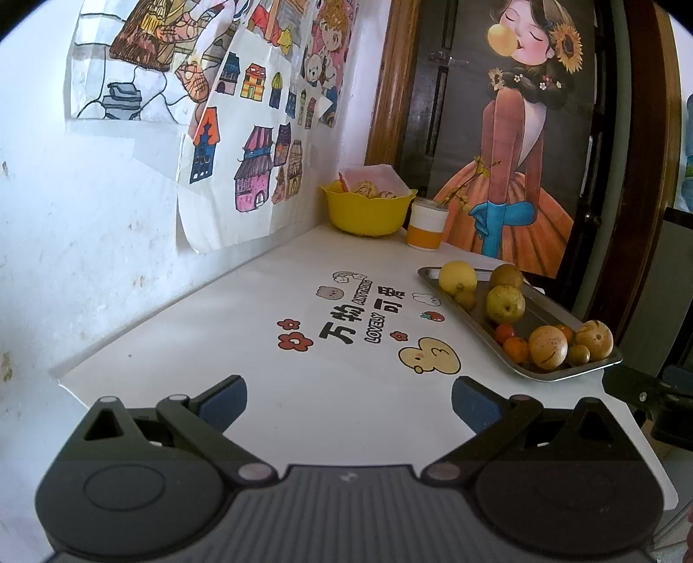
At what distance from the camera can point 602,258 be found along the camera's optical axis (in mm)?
919

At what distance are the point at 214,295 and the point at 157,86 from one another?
0.220m

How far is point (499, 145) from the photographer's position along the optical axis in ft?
2.914

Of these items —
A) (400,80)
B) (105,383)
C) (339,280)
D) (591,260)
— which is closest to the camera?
(105,383)

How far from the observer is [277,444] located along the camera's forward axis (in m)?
0.172

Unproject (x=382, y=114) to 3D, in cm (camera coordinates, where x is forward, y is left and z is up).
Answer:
(70.0, -8.4, 46.6)

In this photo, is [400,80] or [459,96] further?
[459,96]

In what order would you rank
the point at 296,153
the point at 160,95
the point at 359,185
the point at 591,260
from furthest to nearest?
the point at 591,260 → the point at 359,185 → the point at 296,153 → the point at 160,95

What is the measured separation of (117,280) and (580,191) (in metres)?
1.326

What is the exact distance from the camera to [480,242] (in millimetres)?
1029

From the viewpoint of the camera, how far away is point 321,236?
640 mm

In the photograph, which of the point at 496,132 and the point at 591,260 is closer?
the point at 496,132

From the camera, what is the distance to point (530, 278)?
3.508 feet

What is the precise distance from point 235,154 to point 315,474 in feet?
1.162

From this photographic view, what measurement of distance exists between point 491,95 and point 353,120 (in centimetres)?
51.2

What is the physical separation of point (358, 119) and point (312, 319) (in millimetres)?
636

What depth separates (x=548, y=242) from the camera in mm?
1007

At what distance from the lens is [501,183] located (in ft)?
3.086

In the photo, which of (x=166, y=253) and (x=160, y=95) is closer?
(x=160, y=95)

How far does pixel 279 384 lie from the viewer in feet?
0.728

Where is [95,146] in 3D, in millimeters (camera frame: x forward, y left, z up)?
(151, 176, 108)

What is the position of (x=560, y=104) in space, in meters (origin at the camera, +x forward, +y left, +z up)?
(0.795, -0.752, 0.702)
